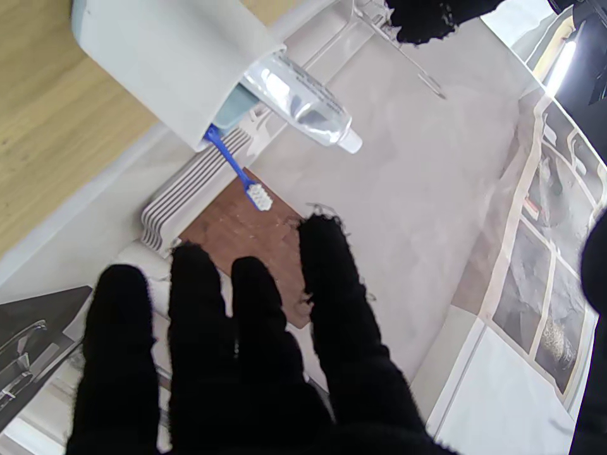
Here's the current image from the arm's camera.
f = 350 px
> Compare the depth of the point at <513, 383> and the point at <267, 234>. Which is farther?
The point at <513, 383>.
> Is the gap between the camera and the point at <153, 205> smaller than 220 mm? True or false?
False.
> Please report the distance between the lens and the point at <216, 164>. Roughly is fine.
536 mm.
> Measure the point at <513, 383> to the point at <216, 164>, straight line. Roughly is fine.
730 mm.
